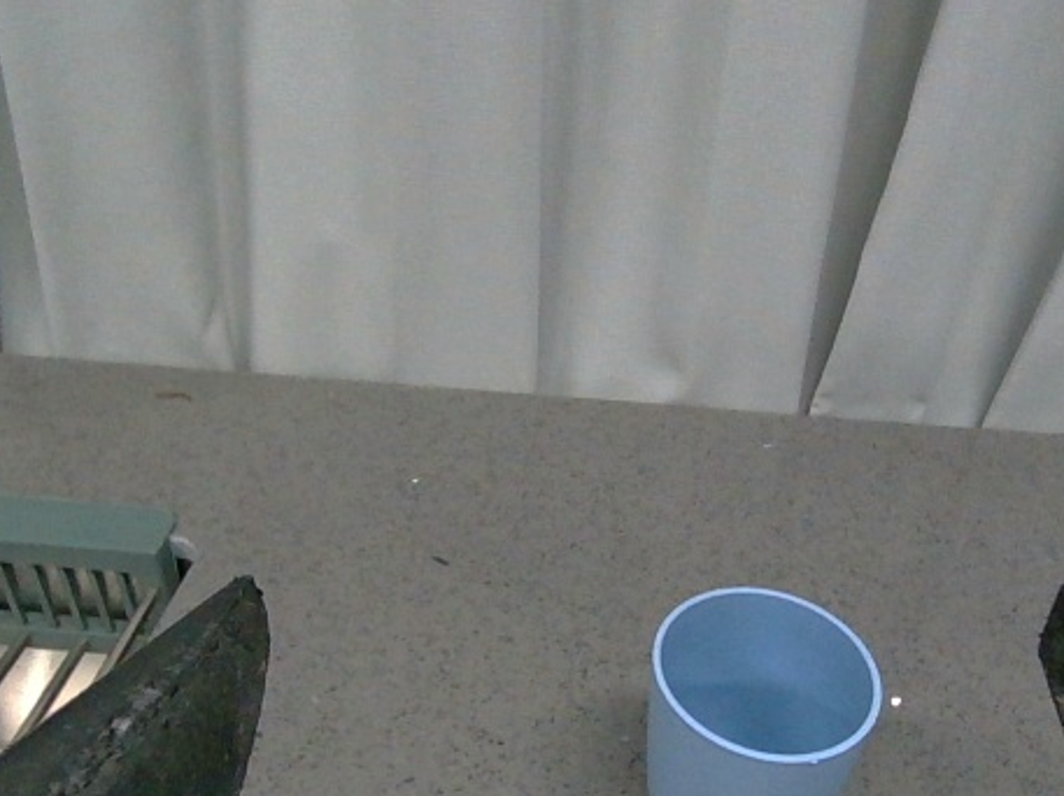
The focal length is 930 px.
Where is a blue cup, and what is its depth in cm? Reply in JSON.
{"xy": [767, 694], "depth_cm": 37.5}
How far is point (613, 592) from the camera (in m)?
0.503
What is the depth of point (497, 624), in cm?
47.8
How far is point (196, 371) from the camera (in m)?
0.665
